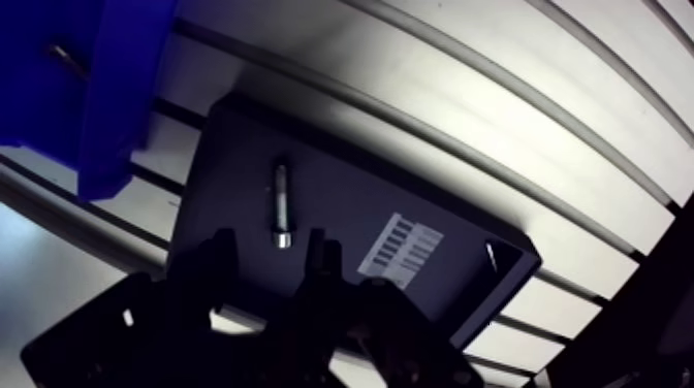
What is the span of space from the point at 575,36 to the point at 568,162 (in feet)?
0.260

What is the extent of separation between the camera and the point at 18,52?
167 millimetres

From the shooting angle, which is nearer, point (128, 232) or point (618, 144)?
point (618, 144)

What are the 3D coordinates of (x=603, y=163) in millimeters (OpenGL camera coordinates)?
(171, 27, -218)

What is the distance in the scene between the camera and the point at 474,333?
0.812 feet

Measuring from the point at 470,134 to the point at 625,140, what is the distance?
4.43 inches

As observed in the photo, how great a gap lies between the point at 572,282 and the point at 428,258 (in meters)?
0.135

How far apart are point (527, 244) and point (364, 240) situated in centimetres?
10.3

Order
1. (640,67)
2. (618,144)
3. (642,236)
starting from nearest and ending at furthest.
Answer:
(640,67), (618,144), (642,236)

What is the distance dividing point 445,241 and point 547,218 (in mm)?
74

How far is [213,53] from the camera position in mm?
202

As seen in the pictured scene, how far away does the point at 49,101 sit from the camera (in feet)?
0.668

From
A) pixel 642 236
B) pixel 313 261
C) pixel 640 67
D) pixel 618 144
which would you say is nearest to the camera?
pixel 313 261

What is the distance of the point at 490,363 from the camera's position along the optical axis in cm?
32.0

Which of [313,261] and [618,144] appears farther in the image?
[618,144]

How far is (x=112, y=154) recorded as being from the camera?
0.616 ft

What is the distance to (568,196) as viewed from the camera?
0.231m

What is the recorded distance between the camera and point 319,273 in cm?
13.2

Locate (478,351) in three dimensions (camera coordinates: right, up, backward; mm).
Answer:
(114, -124, -304)

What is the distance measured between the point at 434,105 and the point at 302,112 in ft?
0.241

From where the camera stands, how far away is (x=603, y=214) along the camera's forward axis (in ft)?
0.772

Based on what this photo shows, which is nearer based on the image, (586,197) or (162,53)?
(162,53)

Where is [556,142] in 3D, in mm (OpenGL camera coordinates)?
(130, 38, -215)
